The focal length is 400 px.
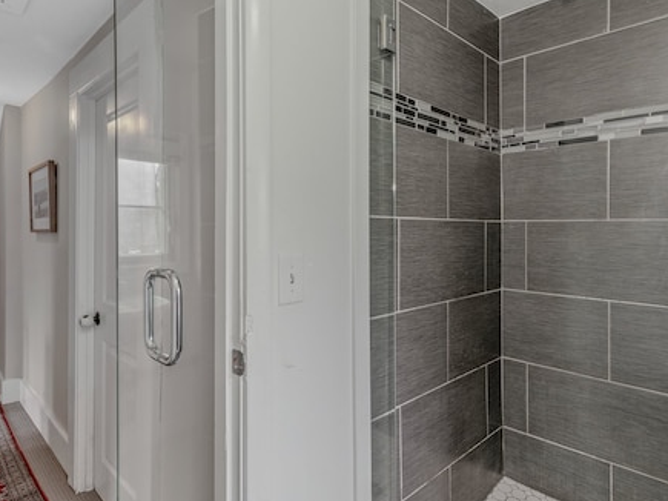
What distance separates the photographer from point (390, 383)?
1353 mm

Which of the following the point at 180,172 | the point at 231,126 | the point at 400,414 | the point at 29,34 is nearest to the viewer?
the point at 231,126

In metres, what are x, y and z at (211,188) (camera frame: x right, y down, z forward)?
(-0.31, -0.16, 1.00)

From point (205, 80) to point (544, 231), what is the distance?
151cm

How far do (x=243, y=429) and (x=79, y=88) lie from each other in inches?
70.0

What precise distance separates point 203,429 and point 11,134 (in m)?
2.45

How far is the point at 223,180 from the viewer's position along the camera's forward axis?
939 mm

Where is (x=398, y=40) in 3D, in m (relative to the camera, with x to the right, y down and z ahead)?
(0.22, -0.71, 1.33)

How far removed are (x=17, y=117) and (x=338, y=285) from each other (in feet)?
8.27

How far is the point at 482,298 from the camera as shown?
1799mm

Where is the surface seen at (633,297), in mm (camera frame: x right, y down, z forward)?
(1141, 173, 1579)

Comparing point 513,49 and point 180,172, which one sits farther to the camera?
point 513,49

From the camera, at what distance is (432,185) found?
59.0 inches

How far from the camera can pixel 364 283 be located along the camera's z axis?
122 centimetres

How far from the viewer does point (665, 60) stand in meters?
1.46

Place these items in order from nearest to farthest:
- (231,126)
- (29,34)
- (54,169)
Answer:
1. (231,126)
2. (29,34)
3. (54,169)

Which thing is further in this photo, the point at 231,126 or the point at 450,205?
the point at 450,205

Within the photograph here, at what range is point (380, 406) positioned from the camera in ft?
4.31

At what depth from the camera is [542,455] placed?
185cm

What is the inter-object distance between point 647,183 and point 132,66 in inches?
73.0

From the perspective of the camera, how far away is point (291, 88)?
980 mm

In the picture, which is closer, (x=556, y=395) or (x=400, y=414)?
(x=400, y=414)

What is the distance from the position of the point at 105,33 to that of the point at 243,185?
135cm
